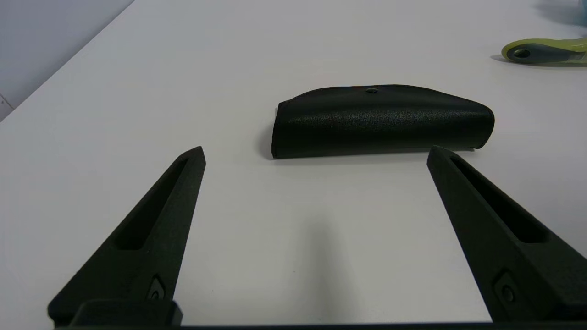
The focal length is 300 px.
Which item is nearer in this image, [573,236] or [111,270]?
[111,270]

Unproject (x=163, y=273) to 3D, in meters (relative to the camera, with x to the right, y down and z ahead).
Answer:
(-0.036, 0.028, 0.079)

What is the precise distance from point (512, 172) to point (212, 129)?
0.829 feet

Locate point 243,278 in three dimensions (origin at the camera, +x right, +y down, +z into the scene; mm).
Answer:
(-32, 64, 173)

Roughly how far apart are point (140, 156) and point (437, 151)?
0.729 ft

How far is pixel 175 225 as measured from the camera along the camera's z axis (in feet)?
0.290

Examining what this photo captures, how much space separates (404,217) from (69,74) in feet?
1.241

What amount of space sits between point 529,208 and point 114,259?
25.1 centimetres

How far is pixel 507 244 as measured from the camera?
0.248 feet

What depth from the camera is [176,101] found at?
0.294m

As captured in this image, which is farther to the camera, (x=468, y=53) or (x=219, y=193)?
(x=468, y=53)

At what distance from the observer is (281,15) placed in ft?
1.521

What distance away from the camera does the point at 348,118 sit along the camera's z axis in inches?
8.80

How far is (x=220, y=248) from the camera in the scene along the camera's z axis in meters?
0.186

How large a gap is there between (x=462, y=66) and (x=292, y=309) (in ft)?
1.123

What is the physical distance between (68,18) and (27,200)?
26.0 cm

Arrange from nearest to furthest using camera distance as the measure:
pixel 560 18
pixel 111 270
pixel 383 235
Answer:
pixel 111 270, pixel 383 235, pixel 560 18

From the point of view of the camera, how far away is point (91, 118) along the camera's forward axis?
27.4cm

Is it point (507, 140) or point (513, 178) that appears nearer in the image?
point (513, 178)

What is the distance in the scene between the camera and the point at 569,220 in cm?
20.3

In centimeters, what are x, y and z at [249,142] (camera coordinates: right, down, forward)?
(-4.1, -2.3, 25.4)

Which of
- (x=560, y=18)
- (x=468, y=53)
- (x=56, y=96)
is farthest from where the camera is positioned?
(x=560, y=18)

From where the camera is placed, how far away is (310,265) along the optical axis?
179mm
